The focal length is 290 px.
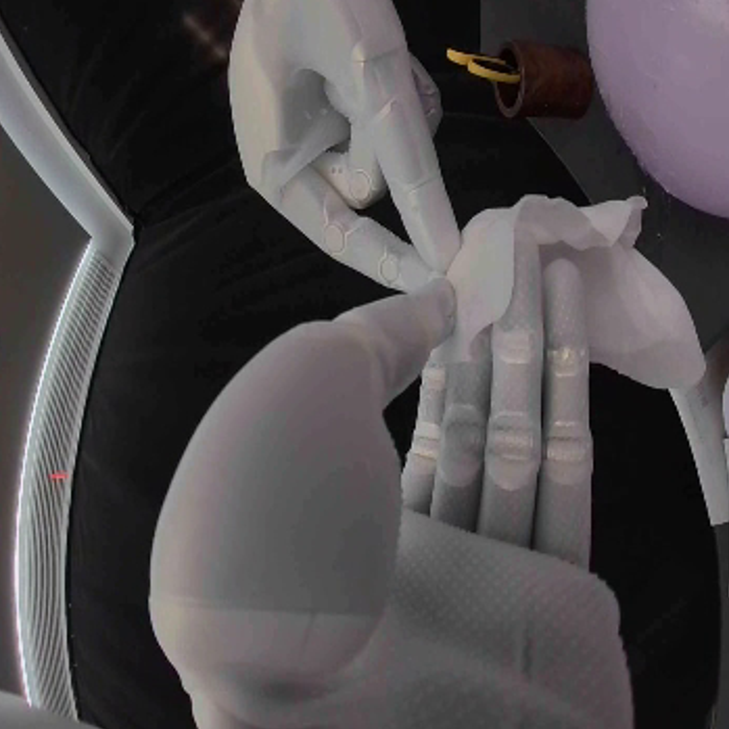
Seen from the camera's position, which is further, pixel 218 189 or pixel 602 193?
pixel 218 189

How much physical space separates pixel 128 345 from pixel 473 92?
5.145 feet

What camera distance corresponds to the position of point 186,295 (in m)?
0.904

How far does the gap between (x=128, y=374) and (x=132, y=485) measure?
14.40 inches

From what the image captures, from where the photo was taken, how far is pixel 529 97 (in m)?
0.246

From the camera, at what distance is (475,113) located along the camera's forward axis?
2.694 ft

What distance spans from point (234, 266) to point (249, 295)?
0.145 metres

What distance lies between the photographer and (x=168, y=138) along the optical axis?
934 millimetres

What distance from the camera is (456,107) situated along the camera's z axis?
845 millimetres

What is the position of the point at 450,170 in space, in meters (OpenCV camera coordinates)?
(0.256, -0.474, 0.769)

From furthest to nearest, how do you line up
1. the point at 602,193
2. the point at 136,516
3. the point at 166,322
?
the point at 166,322 > the point at 136,516 > the point at 602,193

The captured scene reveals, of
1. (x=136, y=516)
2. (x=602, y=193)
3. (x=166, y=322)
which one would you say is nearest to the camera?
(x=602, y=193)

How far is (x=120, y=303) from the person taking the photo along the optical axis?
1076 millimetres

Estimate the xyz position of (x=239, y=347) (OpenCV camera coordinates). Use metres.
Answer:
(-0.346, -0.039, 0.744)

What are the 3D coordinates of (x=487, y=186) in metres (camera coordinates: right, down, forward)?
(0.348, -0.409, 0.711)

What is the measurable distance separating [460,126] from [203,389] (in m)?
1.069

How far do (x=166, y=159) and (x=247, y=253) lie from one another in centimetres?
71.4

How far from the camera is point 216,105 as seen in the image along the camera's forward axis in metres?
0.888

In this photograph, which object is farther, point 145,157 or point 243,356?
point 145,157

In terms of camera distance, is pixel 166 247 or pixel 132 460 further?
pixel 166 247

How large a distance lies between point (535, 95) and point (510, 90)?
0.146 feet

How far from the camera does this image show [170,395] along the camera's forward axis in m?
0.770

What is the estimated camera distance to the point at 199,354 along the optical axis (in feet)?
2.576
